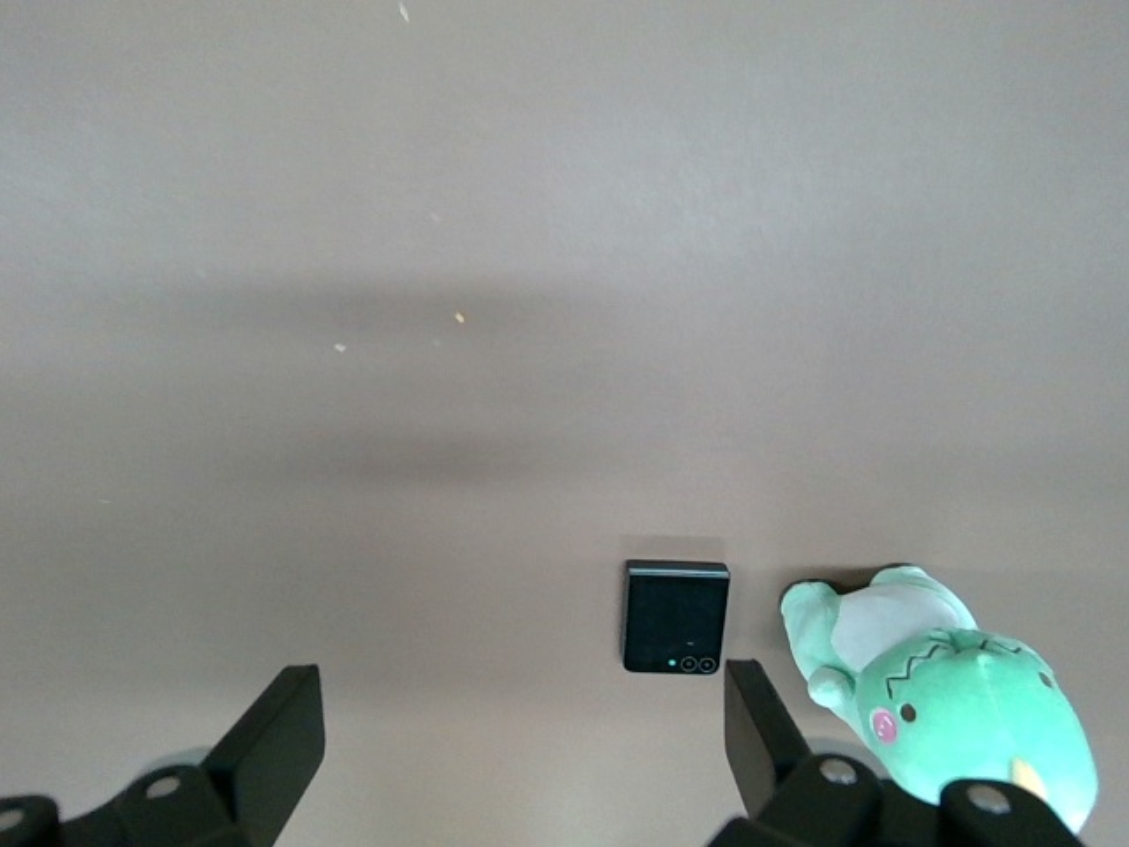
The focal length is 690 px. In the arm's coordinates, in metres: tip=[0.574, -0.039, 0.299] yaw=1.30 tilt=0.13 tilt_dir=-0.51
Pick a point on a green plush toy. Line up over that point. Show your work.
Green plush toy: pixel (949, 701)
Spot straight below the gripper: (560, 408)
Offset right in the image ≈ 0.190 m
Offset up in the image ≈ -0.111 m
Image right, in the arm's axes = (cos(yaw), sin(yaw)) = (cos(1.30), sin(1.30)) = (0.267, 0.964)
Image up, in the arm's axes = (-sin(yaw), cos(yaw)) = (-0.964, 0.267)
Move = offset right * image right + offset up * image up = 0.190 * (0.267, 0.964) + (-0.111) * (-0.964, 0.267) = (0.158, 0.154) m
New position = tip + move = (0.574, -0.039) + (0.158, 0.154) = (0.732, 0.115) m
Length of the move = sqrt(0.158^2 + 0.154^2) = 0.221 m
Lined up to begin with (within 0.02 m)? 0.221 >= 0.02, so no
